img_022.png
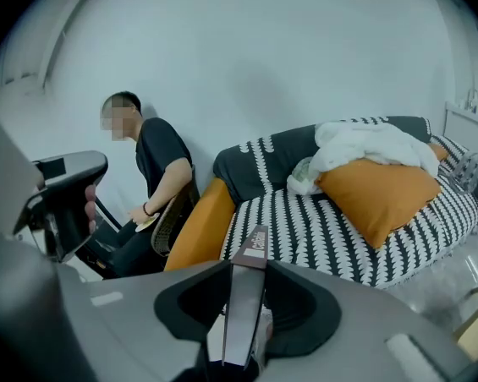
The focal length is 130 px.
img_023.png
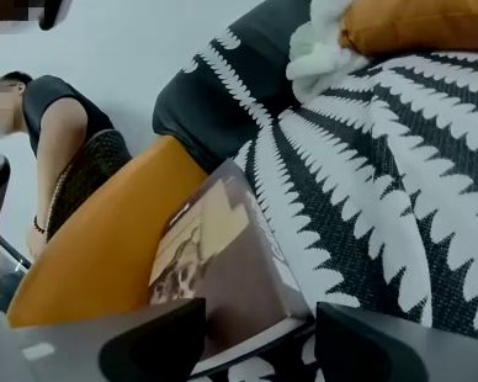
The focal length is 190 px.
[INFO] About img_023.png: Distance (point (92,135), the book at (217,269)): 0.467 m.
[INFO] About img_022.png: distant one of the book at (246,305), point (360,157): Point (360,157).
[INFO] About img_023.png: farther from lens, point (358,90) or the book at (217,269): Point (358,90).
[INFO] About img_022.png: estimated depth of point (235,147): 0.704 m.
